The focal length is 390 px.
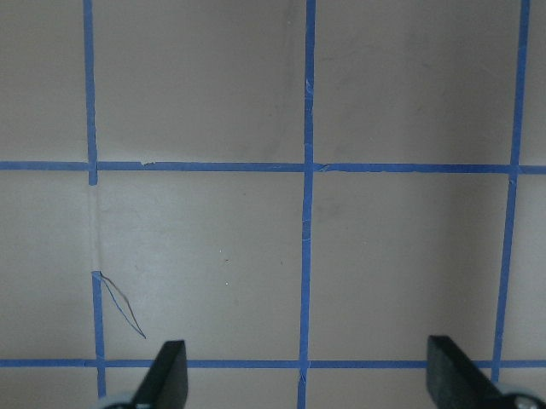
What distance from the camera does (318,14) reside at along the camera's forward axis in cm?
43.3

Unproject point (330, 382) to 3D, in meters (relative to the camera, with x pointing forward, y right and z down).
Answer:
(0.486, 0.065, 0.223)

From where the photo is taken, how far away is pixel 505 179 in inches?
18.07

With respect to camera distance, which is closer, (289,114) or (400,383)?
(289,114)

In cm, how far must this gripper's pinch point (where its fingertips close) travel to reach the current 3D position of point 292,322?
32.8

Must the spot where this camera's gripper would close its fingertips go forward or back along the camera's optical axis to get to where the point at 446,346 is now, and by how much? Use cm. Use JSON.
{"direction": "back", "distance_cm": 2.5}

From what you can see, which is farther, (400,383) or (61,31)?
(400,383)

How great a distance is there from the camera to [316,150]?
1.481ft

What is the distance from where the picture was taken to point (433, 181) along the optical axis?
0.46 metres

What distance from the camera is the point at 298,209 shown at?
45.9 cm

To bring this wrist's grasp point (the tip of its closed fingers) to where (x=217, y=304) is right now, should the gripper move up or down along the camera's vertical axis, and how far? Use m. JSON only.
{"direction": "down", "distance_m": 0.063}

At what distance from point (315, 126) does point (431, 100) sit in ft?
0.44

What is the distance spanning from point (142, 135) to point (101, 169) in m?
0.06

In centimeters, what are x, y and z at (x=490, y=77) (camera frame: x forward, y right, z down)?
(44.4, 24.1, -14.1)

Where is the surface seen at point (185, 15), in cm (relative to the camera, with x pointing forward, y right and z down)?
(43.1, -10.1, -20.4)

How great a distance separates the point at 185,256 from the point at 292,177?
15.6 centimetres

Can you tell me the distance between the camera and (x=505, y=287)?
1.559ft

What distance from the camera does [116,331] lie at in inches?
18.64

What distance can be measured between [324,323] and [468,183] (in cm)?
23.7

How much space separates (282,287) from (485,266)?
24.3 cm

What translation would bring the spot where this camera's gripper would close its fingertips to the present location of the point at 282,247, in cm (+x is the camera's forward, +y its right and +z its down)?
(30.5, -0.5, -0.6)

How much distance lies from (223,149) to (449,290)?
317mm

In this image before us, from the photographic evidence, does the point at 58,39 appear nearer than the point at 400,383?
Yes

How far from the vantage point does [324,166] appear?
45.4 centimetres

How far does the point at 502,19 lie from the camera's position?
437 mm
